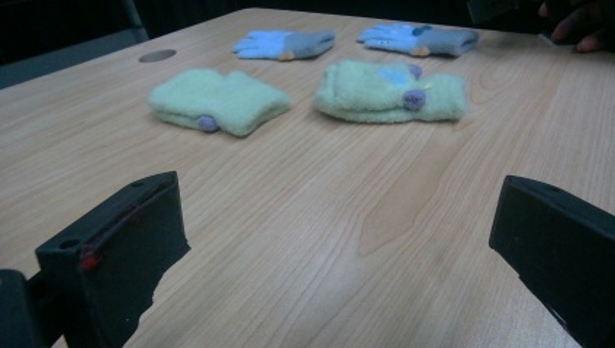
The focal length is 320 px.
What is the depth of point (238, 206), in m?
0.185
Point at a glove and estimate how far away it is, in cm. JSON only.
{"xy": [279, 45], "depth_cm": 37.3}
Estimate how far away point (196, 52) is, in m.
0.417
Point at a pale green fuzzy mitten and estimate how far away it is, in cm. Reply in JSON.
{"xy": [206, 102], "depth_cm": 25.4}
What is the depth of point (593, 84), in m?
0.265
